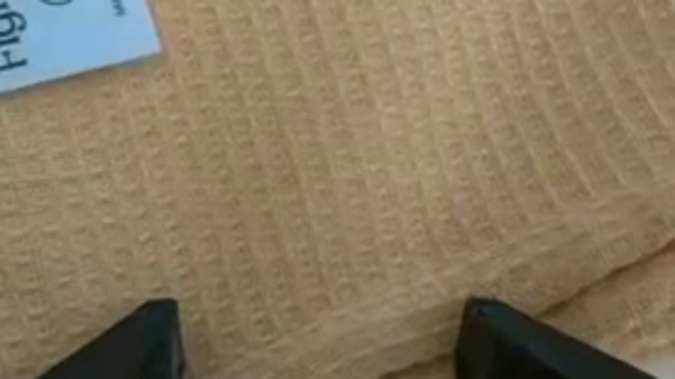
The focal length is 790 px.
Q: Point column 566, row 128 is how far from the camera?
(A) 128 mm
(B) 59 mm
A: A
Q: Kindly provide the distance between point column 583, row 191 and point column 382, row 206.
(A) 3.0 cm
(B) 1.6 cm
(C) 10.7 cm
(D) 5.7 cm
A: A
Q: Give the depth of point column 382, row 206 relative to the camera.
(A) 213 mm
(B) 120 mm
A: B
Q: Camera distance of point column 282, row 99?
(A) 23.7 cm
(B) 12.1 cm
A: B
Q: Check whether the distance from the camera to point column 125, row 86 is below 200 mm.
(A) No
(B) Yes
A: B
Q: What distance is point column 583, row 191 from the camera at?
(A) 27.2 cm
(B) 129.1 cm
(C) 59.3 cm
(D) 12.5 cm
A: D
